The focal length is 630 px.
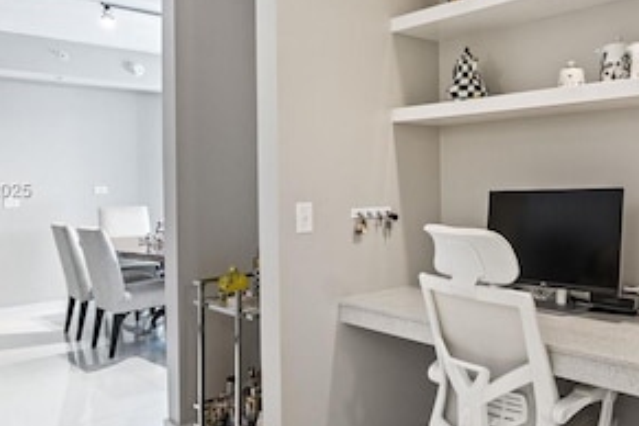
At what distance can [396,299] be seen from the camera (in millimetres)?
2676

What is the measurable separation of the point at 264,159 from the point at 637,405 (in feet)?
5.79

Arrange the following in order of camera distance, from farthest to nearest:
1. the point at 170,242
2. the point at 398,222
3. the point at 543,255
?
the point at 170,242, the point at 398,222, the point at 543,255

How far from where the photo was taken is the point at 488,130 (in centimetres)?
282

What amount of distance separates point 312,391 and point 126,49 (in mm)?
5343

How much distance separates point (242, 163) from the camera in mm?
3545

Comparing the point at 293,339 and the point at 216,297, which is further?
the point at 216,297

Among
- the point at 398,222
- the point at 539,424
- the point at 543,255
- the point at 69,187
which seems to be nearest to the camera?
the point at 539,424

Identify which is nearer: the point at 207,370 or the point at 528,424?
the point at 528,424

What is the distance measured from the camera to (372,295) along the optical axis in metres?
2.79

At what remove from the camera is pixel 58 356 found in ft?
17.5

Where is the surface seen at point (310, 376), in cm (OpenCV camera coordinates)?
(-1, 67, 265)

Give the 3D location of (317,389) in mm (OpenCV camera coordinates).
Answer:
(15, 729, 2675)

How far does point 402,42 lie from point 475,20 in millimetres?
397

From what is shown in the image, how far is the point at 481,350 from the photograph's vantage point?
195cm

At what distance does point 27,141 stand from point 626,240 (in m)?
6.49

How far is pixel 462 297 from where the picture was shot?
76.0 inches

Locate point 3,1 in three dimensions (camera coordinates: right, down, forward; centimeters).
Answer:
(-232, -163, 534)

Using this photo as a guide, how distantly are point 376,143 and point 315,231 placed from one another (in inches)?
20.0

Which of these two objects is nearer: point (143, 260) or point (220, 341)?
point (220, 341)

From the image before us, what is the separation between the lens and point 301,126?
8.49ft

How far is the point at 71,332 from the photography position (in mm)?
6039

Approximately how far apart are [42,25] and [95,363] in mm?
3085
